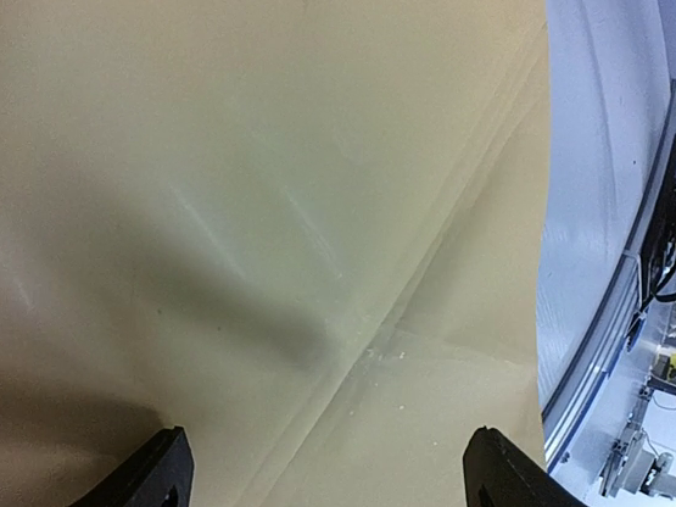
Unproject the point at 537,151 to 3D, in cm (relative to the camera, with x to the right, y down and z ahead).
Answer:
(9.0, -4.5, 16.7)

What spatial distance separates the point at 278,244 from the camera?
0.326 ft

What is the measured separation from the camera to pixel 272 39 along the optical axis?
0.085 m

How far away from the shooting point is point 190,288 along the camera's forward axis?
88 millimetres

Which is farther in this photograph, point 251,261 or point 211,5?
point 251,261

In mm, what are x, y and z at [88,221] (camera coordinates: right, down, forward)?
(-49, -6, 71)

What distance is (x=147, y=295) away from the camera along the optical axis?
0.271 feet

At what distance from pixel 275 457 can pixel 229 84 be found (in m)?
0.105

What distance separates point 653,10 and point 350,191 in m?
0.428

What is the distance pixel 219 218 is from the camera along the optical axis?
0.292 feet

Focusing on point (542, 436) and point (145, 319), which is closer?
point (145, 319)

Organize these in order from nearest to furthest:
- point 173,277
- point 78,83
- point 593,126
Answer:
1. point 78,83
2. point 173,277
3. point 593,126

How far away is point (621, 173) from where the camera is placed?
26.1 cm

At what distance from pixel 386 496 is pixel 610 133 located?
256mm

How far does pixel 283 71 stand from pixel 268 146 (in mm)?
18

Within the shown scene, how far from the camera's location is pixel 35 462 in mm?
72

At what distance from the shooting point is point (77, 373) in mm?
76

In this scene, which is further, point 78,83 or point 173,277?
point 173,277

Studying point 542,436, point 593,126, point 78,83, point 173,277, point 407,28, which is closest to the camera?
point 78,83

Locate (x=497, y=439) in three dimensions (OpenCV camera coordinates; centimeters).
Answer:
(3.7, 4.3, 8.5)

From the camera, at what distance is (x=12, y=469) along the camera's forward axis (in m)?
0.068

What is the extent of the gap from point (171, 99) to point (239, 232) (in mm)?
33

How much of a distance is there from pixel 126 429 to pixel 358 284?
0.074 metres
